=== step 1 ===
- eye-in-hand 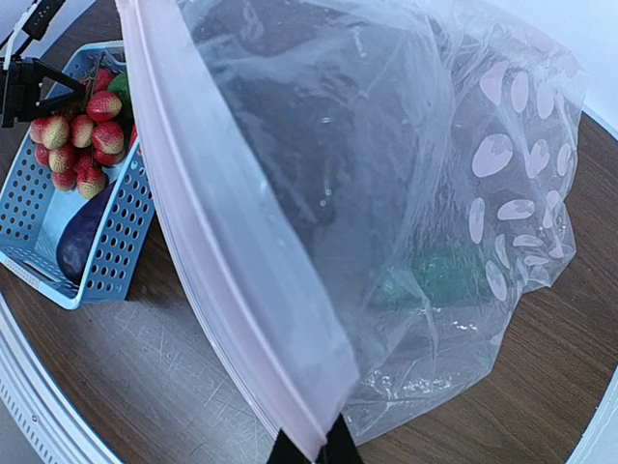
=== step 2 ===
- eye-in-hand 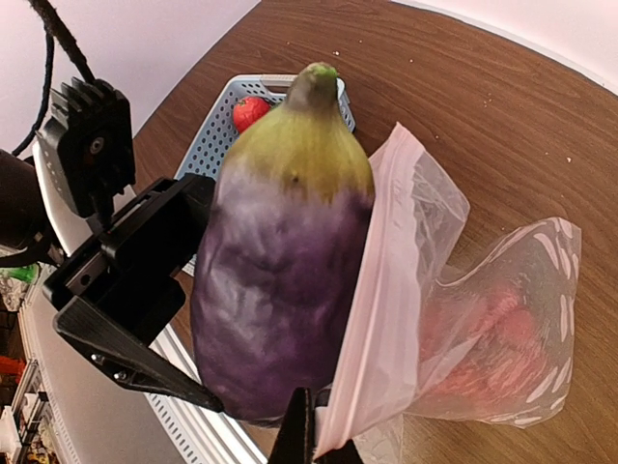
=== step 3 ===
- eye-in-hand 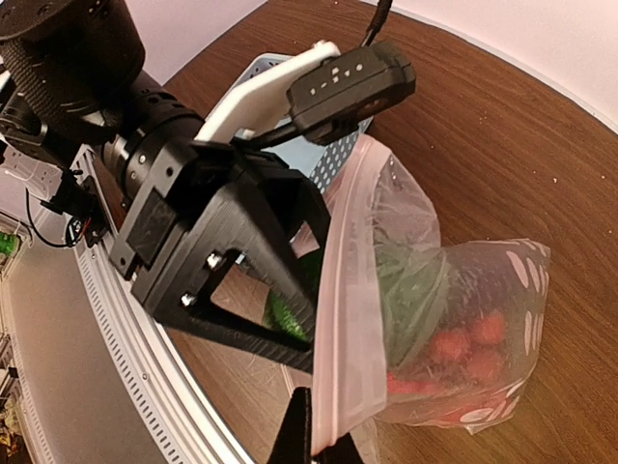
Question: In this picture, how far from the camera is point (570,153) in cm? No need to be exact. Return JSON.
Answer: {"value_cm": 36}

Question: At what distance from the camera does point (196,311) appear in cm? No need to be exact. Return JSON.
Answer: {"value_cm": 12}

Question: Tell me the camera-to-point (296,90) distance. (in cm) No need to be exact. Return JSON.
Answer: {"value_cm": 12}

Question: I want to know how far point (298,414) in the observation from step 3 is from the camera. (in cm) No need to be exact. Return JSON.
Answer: {"value_cm": 7}

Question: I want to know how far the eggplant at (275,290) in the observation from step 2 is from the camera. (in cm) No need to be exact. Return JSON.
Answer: {"value_cm": 9}

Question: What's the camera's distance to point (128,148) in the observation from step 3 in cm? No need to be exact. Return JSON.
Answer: {"value_cm": 14}

